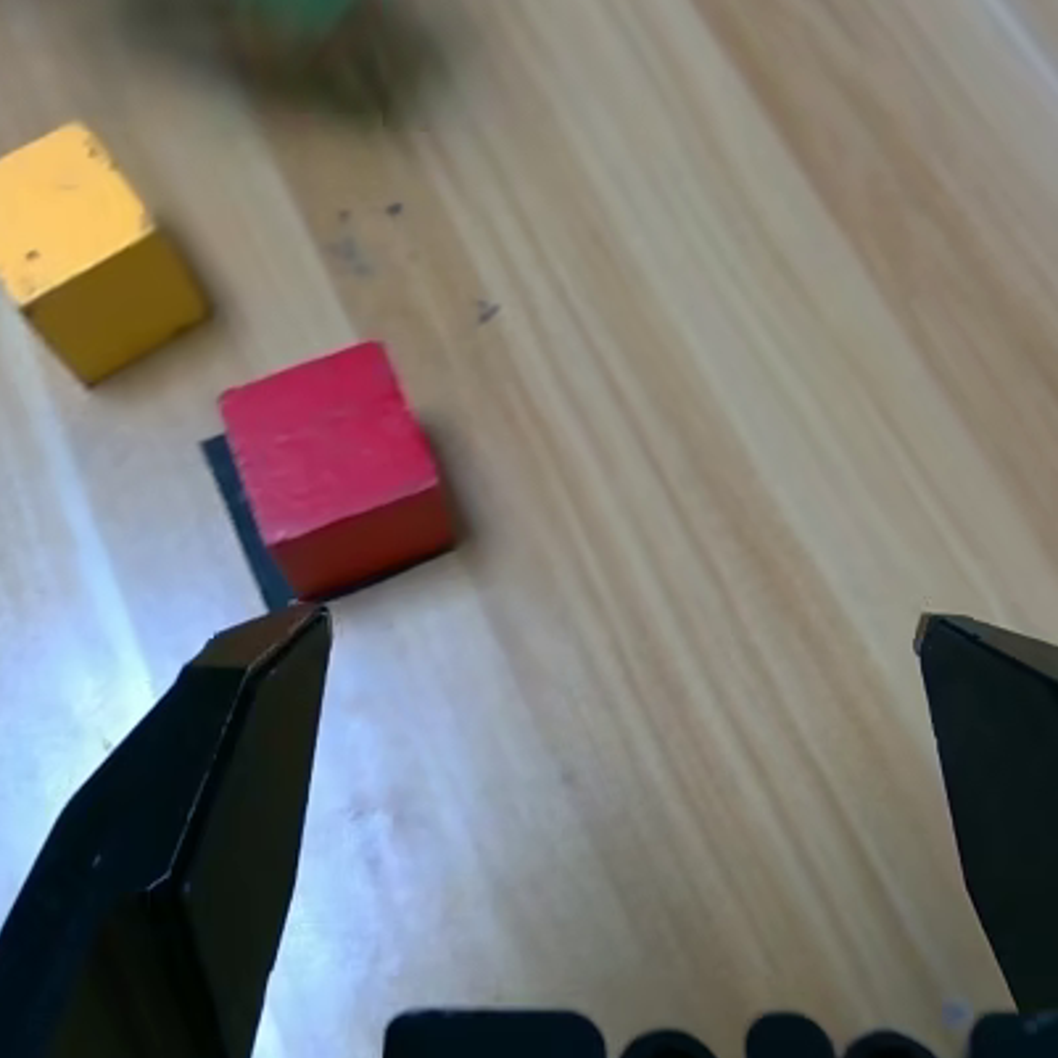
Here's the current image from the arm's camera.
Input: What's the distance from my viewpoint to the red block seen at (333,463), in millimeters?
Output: 227 millimeters
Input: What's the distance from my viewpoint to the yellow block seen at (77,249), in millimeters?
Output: 244 millimeters
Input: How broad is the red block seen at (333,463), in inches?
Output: 1.6 inches
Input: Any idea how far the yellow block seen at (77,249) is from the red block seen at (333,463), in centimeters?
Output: 8.4 centimeters
